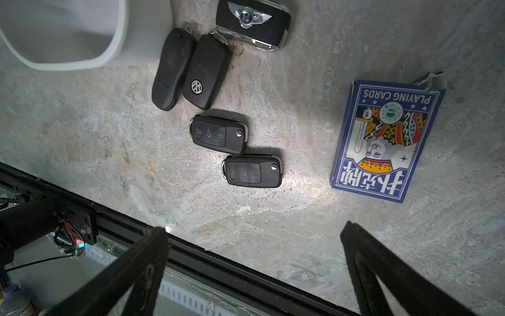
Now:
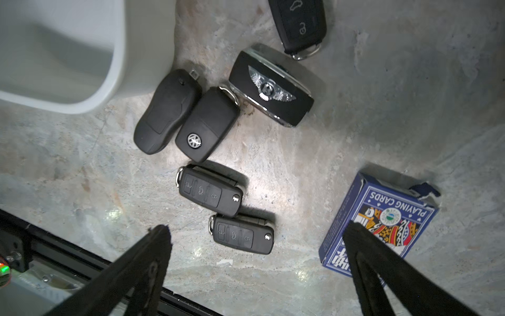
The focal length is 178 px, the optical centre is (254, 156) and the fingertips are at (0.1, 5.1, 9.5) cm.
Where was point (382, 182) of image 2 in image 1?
[378, 81]
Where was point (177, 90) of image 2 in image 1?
[176, 44]
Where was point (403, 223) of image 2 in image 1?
[407, 117]
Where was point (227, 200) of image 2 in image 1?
[232, 138]
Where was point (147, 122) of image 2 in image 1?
[159, 79]
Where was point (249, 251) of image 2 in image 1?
[260, 187]
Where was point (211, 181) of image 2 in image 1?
[216, 122]
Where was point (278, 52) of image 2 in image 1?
out of view
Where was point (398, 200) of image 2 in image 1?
[395, 91]
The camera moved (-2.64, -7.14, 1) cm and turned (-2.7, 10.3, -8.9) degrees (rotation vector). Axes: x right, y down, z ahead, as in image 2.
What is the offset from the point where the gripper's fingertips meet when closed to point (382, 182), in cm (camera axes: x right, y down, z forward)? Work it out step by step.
Match in image 1: (378, 81)
Lens distortion: small, but non-square pixels can throw off triangulation
Depth ≈ 15.0 cm
Right of the camera ≈ 10.8 cm
Down from the camera ≈ 2.0 cm
From the fingertips = (right, down, depth) − fingertips = (10.8, 2.0, 15.0) − (0.1, 5.1, 9.5) = (10.7, -3.1, 5.5) cm
Would the fingertips close on that exact spot? no
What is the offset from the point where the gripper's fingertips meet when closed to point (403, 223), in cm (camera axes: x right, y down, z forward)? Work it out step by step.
Match in image 1: (407, 117)
Lens distortion: small, but non-square pixels can throw off triangulation
Depth ≈ 14.7 cm
Right of the camera ≈ 12.3 cm
Down from the camera ≈ 5.1 cm
From the fingertips = (right, down, depth) − fingertips = (12.3, 5.1, 14.7) − (0.1, 5.1, 9.5) = (12.2, 0.0, 5.2) cm
Would the fingertips close on that exact spot? no
